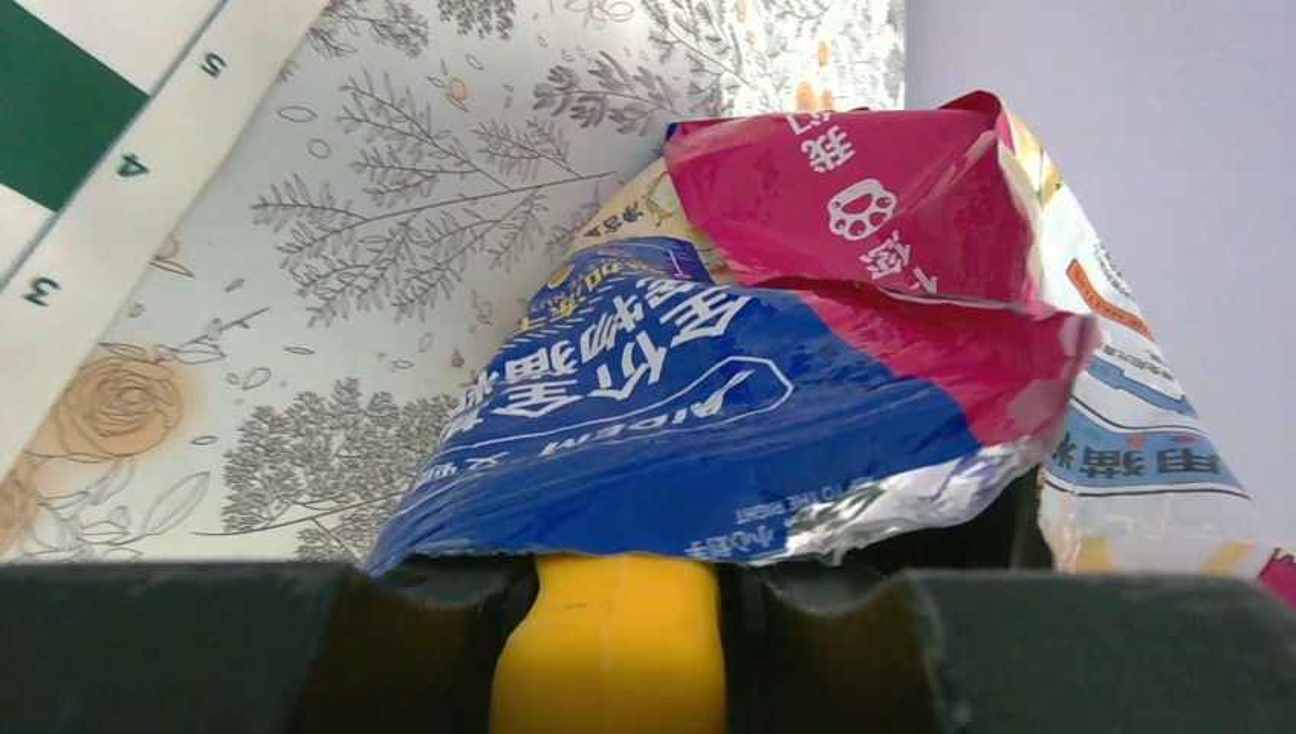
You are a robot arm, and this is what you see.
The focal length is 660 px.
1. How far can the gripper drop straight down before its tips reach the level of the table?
4.8 in
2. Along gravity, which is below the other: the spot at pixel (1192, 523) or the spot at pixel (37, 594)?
the spot at pixel (37, 594)
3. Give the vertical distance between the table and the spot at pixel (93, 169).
0.0 in
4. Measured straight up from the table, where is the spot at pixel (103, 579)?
6.7 in
